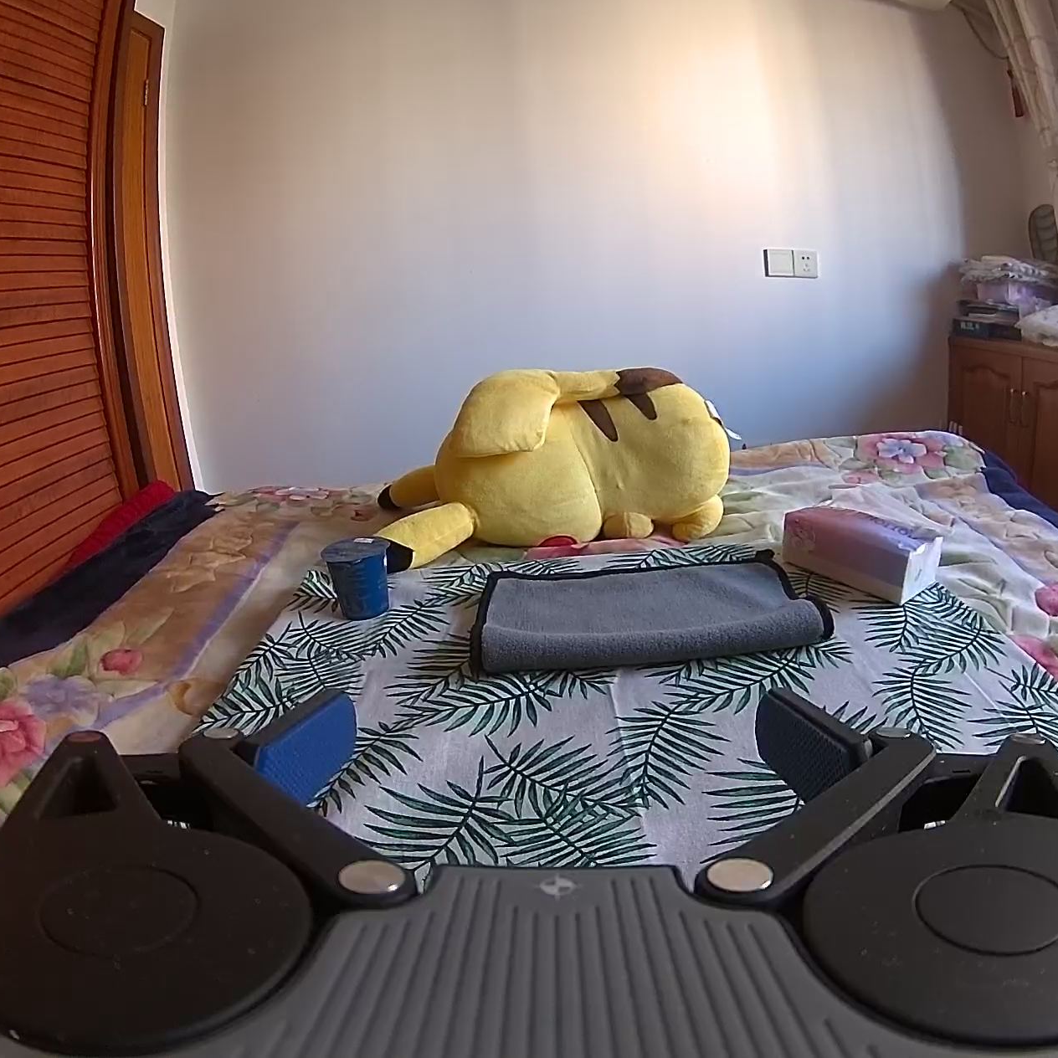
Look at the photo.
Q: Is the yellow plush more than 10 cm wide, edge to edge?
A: Yep
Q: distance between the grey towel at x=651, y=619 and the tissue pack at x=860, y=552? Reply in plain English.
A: Best guess: 22.3 cm.
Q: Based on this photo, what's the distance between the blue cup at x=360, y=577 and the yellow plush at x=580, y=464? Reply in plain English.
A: The distance is about 32.2 cm.
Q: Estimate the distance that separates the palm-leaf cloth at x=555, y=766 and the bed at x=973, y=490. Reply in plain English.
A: About 88.9 cm, straight-line.
